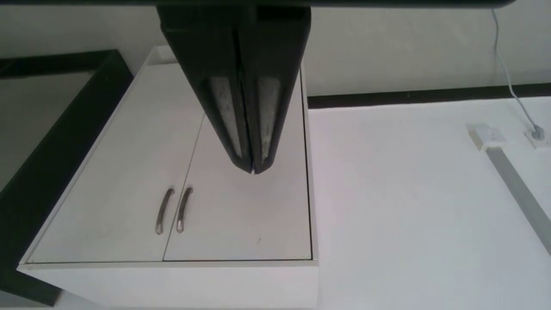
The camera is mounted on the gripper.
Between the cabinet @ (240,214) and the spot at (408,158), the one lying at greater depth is the spot at (408,158).
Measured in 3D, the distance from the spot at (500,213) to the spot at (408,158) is 25.1cm.
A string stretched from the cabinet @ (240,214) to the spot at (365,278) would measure 34.7cm.
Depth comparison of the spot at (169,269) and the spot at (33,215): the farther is the spot at (33,215).
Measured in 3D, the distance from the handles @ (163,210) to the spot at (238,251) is 15.6cm.
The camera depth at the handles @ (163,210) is 47.4cm.
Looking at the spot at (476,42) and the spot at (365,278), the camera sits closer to the spot at (365,278).
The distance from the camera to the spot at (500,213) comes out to 68.0cm.
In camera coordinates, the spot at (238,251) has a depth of 41.3cm.
